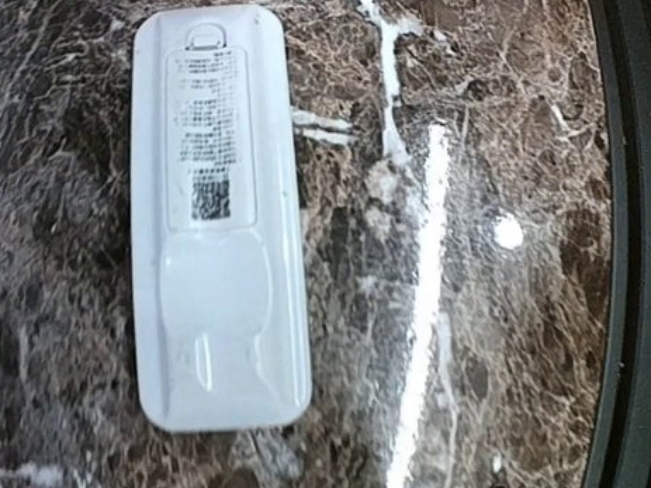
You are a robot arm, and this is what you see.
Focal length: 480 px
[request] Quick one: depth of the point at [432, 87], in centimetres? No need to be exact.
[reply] 17 centimetres from the camera.
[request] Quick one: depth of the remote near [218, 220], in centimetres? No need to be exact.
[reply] 13 centimetres from the camera.
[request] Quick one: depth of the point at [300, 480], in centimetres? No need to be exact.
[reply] 14 centimetres from the camera.
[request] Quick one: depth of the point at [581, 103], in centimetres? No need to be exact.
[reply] 18 centimetres from the camera.
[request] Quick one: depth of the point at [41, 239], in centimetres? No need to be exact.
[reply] 14 centimetres from the camera.
